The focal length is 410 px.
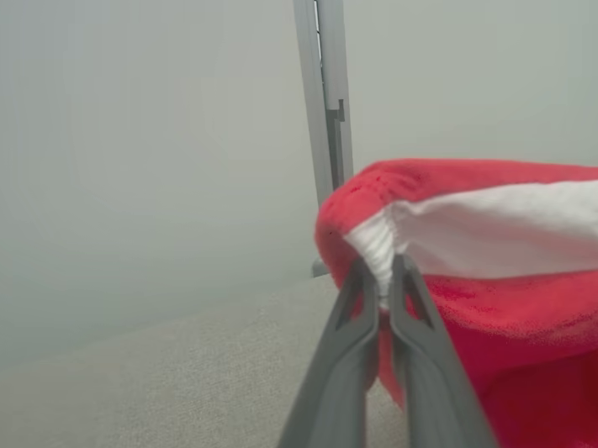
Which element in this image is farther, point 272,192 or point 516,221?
point 272,192

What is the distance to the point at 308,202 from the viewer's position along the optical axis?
68.7cm

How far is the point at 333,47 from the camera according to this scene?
0.625 metres

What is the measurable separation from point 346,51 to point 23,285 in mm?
549

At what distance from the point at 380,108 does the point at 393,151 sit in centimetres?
7.5

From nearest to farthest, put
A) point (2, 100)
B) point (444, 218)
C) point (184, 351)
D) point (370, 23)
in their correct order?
point (444, 218) → point (184, 351) → point (2, 100) → point (370, 23)

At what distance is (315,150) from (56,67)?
33.5 centimetres

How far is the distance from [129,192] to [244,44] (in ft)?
0.826

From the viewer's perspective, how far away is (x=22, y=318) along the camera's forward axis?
2.061ft

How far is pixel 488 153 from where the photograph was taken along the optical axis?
75.6 cm

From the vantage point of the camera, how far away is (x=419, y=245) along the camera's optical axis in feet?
0.376

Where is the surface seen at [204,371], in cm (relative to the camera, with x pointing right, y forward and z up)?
(-6.8, 31.9, -10.9)

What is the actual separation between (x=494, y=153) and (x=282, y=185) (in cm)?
42.4

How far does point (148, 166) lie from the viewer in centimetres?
60.6

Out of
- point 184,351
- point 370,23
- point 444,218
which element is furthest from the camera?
point 370,23

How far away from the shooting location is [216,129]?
614mm

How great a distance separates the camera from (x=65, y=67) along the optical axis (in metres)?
0.546

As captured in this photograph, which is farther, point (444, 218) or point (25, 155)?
point (25, 155)

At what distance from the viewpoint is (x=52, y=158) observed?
0.574 m

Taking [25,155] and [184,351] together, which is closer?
[184,351]

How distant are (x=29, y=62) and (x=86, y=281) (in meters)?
0.283

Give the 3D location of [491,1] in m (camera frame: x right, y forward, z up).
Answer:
(0.322, 0.655, 0.381)

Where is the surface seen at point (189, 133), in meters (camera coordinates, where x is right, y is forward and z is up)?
(-0.144, 0.606, 0.123)
